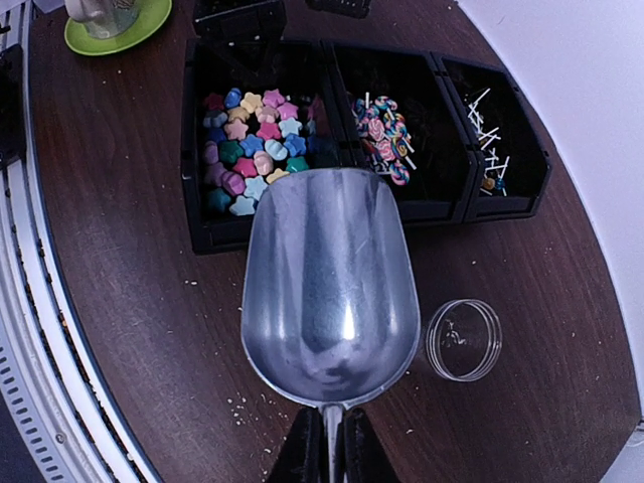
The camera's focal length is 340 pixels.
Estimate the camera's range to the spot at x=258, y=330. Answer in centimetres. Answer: Looks like 10.1 centimetres.
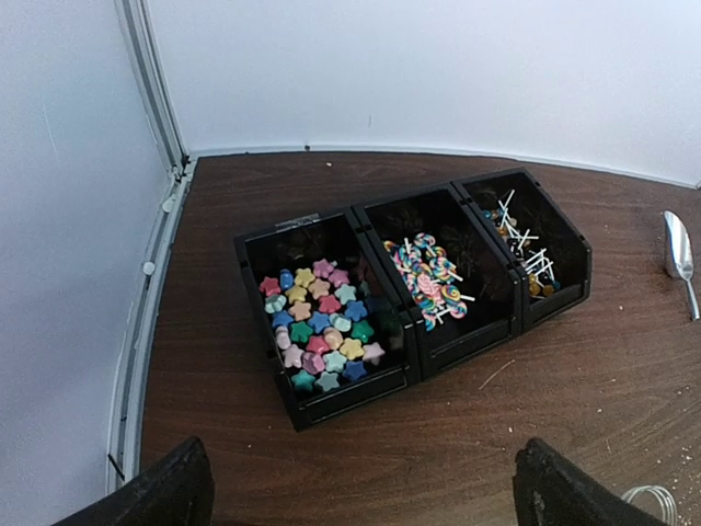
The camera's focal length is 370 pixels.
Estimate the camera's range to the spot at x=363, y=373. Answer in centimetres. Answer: Looks like 33.7 centimetres.
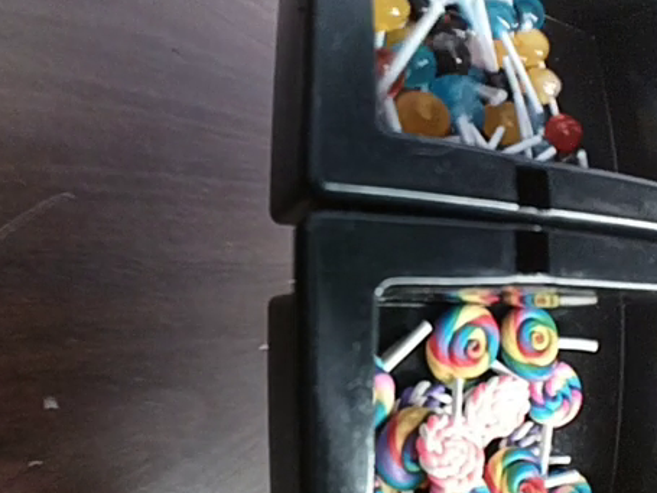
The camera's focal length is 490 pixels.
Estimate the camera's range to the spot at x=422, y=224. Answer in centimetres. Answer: Looks like 6.8 centimetres.
